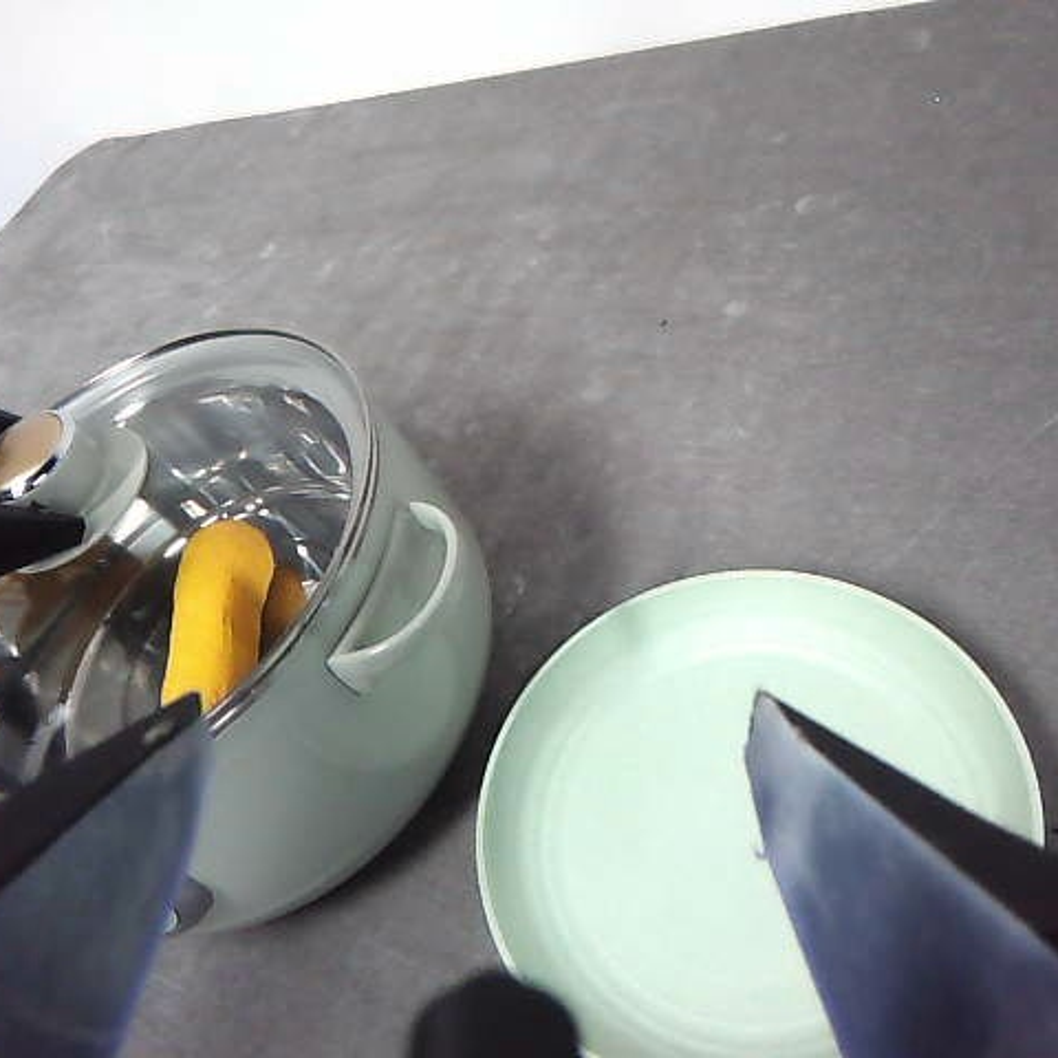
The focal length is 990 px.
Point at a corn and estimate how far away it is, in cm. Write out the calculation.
Position in the image: (223, 607)
Edge pixels: (172, 605), (261, 623)
Size in the image = √((261 − 172)² + (623 − 605)²) = 91 px
True size ≈ 4.0 cm
Depth = focal length × true size / size in the image = 990 × 4.0 / 91 = 43.5 cm
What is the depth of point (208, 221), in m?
0.876
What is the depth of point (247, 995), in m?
0.421
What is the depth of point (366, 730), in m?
0.371
